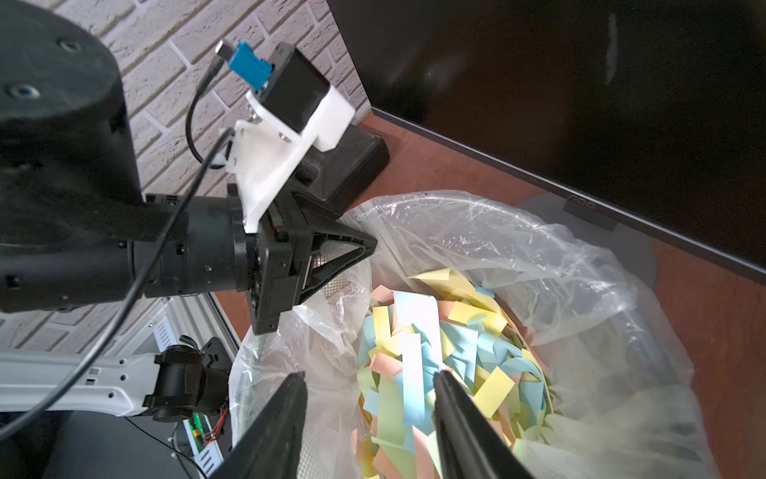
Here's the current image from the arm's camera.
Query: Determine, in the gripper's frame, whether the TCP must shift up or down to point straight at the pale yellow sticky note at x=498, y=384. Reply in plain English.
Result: For pointing at the pale yellow sticky note at x=498, y=384, the required vertical shift in the end effector's frame is down.
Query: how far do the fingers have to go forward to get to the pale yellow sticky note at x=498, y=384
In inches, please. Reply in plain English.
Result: The axial distance from the jaws to the pale yellow sticky note at x=498, y=384 is 3.7 inches.
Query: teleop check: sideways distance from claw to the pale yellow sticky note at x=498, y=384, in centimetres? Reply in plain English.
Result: Taken left-right from the claw, the pale yellow sticky note at x=498, y=384 is located 11.1 centimetres to the right.
